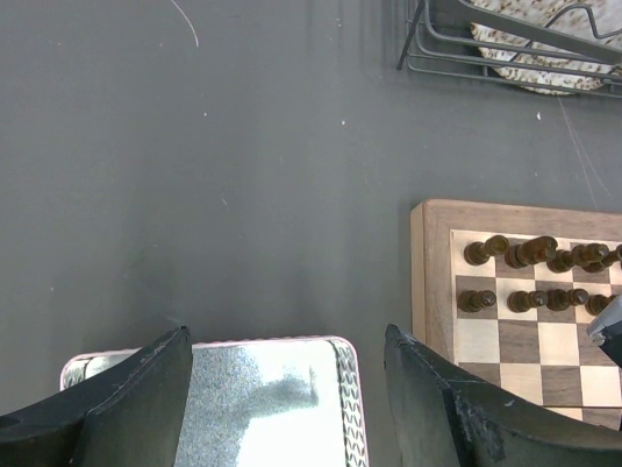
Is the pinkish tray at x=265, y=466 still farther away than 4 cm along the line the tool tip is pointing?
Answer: no
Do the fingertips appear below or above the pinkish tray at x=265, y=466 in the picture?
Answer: above
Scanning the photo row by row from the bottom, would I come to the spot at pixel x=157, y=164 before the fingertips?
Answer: no
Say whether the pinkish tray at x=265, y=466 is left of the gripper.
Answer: yes
